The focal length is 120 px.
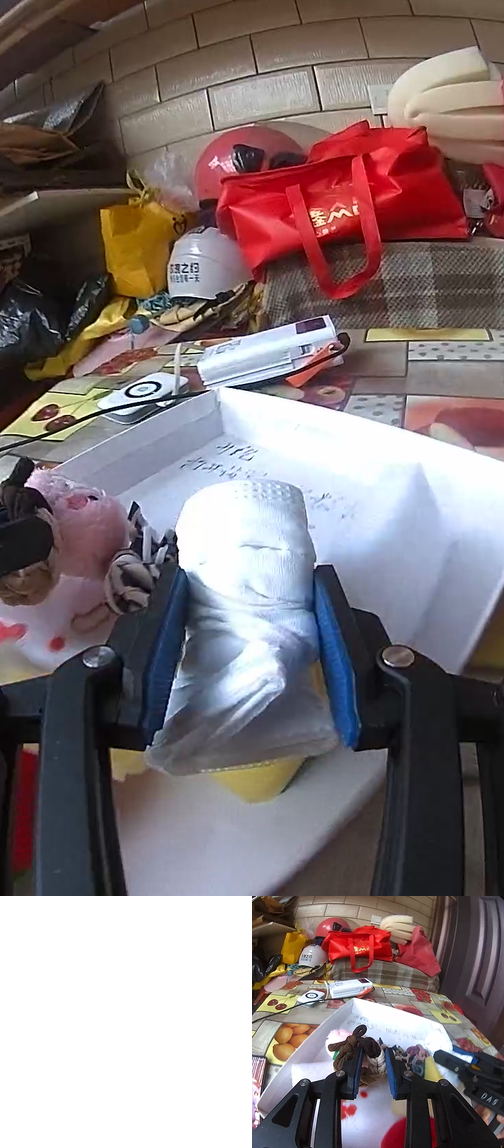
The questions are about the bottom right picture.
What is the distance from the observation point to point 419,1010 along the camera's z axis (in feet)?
1.429

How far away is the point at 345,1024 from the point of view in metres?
0.262

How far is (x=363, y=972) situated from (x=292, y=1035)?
559 mm

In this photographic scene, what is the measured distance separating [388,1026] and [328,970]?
0.568m

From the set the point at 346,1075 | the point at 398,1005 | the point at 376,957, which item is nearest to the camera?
the point at 346,1075

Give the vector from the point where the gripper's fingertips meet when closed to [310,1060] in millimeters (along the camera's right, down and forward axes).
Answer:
(-98, 24, 28)

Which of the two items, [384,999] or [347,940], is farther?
[347,940]

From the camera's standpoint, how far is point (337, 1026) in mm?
241

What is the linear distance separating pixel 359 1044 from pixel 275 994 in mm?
403

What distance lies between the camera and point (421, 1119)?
41 millimetres

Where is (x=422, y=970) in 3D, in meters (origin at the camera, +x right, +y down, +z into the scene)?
(0.290, -0.331, 0.686)

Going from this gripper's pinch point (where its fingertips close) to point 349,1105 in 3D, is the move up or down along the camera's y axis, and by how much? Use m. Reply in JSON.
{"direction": "down", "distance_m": 0.068}

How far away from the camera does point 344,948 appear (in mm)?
533

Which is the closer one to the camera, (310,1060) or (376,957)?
(310,1060)

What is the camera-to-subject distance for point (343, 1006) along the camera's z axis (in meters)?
0.252

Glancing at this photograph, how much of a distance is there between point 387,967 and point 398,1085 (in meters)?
0.701

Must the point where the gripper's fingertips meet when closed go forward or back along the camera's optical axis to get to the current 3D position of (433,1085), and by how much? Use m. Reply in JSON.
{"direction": "back", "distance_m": 0.061}

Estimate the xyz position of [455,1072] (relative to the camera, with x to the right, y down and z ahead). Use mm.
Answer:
(91, 58, 108)

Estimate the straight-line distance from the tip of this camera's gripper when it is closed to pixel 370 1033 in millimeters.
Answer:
124

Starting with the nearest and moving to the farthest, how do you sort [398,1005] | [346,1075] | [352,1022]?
1. [346,1075]
2. [352,1022]
3. [398,1005]

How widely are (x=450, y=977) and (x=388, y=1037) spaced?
2.704 ft

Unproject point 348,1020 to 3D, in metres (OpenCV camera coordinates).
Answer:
(-0.071, -0.004, 0.278)

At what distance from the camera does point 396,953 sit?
2.495 ft

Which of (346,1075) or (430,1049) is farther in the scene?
(430,1049)

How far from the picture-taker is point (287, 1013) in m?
0.242

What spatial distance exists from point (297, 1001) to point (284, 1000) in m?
0.064

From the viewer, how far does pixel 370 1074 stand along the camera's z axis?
0.372 feet
